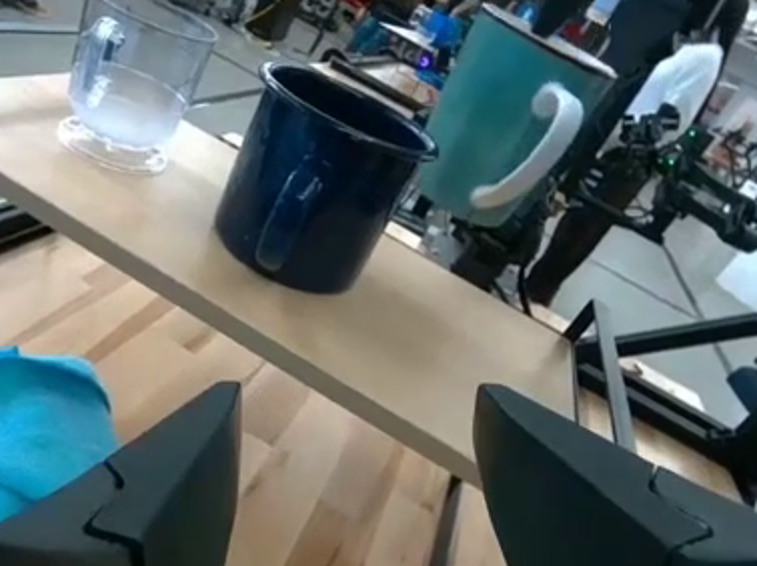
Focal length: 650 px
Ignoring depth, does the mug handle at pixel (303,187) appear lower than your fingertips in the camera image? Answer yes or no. No.
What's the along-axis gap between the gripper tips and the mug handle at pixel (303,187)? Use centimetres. 20.5 cm.
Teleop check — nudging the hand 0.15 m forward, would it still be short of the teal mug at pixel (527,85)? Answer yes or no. Yes.
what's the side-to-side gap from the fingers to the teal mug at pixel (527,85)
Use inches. 4.3 in right.
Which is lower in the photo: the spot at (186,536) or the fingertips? The spot at (186,536).
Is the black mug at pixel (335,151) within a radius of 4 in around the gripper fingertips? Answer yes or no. No.
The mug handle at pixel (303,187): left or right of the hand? Left.
